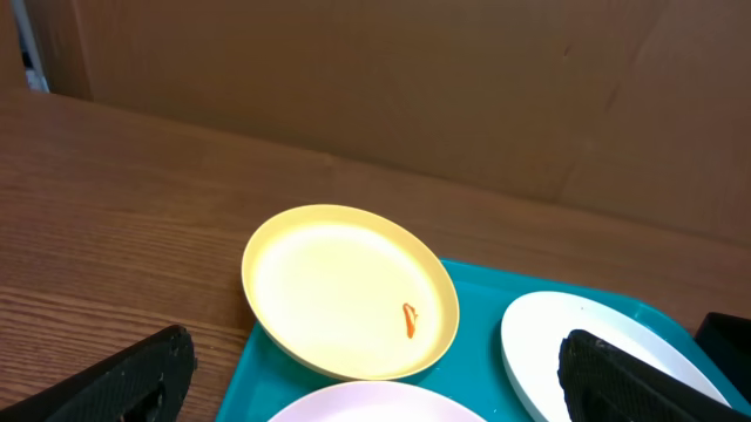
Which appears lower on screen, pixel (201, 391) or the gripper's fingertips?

pixel (201, 391)

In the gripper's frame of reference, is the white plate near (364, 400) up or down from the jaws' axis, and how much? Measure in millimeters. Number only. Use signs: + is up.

-142

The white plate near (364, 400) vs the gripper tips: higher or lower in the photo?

lower

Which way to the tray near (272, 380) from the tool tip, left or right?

left

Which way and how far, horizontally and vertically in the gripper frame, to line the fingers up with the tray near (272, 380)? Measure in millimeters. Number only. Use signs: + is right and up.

[-70, -144]

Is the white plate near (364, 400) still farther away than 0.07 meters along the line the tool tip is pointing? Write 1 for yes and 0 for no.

1

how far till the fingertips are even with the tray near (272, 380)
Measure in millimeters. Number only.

110

